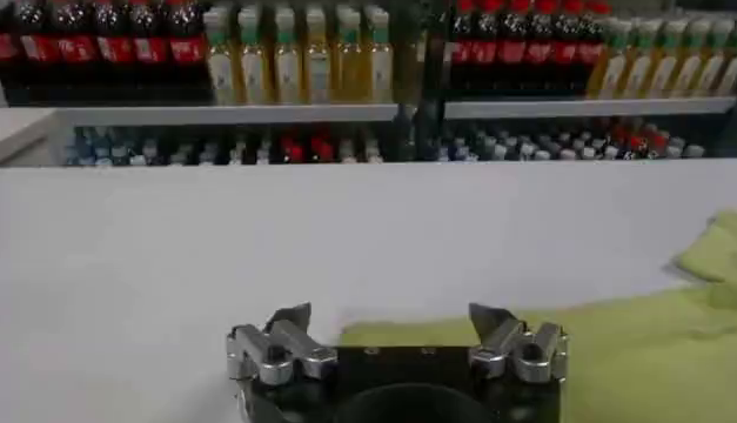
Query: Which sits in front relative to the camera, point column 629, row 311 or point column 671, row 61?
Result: In this photo, of point column 629, row 311 and point column 671, row 61, the one closer to the camera is point column 629, row 311.
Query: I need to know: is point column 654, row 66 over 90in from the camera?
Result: no
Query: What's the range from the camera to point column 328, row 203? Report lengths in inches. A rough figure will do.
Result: Point column 328, row 203 appears at a camera distance of 15in.
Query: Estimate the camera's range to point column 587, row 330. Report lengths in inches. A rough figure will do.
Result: Point column 587, row 330 sits 10in from the camera.
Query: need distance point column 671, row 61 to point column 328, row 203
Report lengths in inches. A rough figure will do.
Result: In the real scene, point column 671, row 61 and point column 328, row 203 are separated by 45in, point to point.
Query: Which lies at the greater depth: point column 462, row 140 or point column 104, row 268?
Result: For point column 462, row 140 versus point column 104, row 268, the deeper object is point column 462, row 140.
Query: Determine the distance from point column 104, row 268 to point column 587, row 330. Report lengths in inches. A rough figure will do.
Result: Measured point to point, point column 104, row 268 and point column 587, row 330 are 14in apart.
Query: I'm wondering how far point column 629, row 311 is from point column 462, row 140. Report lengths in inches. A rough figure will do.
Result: The estimated distance from point column 629, row 311 to point column 462, row 140 is 37in.
